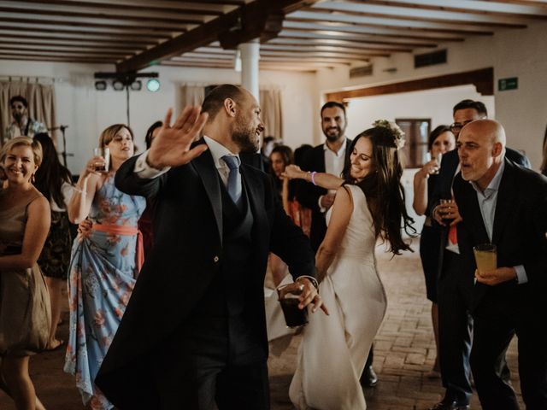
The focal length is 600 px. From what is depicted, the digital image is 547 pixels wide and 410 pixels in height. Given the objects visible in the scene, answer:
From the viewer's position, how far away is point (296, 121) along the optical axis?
14.3 metres

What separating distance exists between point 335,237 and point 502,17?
20.7ft

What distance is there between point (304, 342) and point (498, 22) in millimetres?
6830

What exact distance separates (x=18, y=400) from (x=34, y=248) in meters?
0.72

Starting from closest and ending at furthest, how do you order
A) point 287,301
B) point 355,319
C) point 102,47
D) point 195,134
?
point 195,134, point 287,301, point 355,319, point 102,47

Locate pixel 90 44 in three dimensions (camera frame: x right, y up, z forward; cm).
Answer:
(-304, 266, 992)

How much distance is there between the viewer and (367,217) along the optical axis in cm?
310

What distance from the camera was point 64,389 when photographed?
3.90 m

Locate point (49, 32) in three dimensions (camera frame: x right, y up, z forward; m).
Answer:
(-3.30, 2.55, 8.84)

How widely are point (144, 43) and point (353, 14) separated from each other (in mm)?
3868

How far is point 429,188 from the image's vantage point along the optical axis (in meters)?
4.29

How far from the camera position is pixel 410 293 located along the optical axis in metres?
6.63

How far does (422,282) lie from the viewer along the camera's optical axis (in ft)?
23.7

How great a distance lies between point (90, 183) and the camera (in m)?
3.48

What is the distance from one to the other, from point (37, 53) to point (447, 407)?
1003 cm

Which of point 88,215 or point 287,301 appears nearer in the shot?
point 287,301

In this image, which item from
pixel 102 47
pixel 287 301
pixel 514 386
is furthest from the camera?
pixel 102 47

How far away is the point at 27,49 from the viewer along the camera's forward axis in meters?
10.4

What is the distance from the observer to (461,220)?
10.2 ft

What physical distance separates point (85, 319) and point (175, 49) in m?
6.69

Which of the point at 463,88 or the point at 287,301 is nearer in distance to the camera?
the point at 287,301

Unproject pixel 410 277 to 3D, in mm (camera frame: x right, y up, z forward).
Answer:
(1728, -910, 7531)

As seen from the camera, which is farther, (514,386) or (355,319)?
(514,386)
